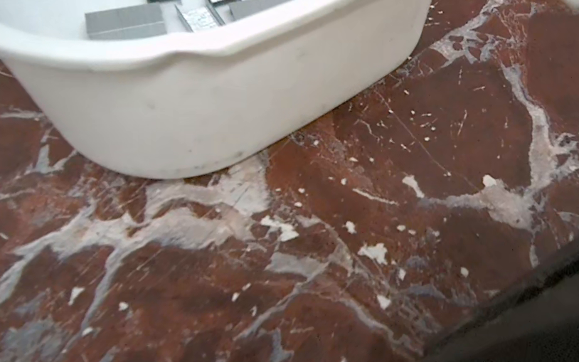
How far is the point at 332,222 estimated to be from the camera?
16.6 centimetres

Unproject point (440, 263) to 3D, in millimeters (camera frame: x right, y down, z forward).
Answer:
(50, 26, 155)

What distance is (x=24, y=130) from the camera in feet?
0.641

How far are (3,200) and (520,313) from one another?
0.525ft

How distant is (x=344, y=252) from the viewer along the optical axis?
0.160 metres

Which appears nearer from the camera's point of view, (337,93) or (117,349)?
(117,349)

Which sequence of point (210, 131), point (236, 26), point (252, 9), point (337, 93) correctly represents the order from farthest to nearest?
point (252, 9) → point (337, 93) → point (210, 131) → point (236, 26)

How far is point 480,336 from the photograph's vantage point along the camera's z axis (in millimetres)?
95

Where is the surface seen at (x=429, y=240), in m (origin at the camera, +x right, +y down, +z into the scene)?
(0.047, 0.019, 0.160)

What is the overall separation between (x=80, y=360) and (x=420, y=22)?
0.145 metres

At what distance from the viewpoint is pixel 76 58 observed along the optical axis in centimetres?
11.7

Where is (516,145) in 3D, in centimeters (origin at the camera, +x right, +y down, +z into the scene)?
(9.0, -1.2, 17.6)

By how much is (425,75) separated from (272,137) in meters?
0.075

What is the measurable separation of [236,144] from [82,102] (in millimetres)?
43

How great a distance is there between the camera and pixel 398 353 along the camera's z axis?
5.61 inches

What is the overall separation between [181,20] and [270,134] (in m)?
0.078

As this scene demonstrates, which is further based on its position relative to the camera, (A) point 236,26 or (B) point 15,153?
(B) point 15,153

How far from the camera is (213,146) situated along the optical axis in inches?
6.27

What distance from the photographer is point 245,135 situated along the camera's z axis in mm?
160

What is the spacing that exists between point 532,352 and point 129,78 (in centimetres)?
10.4

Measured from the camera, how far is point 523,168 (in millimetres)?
171

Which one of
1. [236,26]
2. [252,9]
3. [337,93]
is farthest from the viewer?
[252,9]
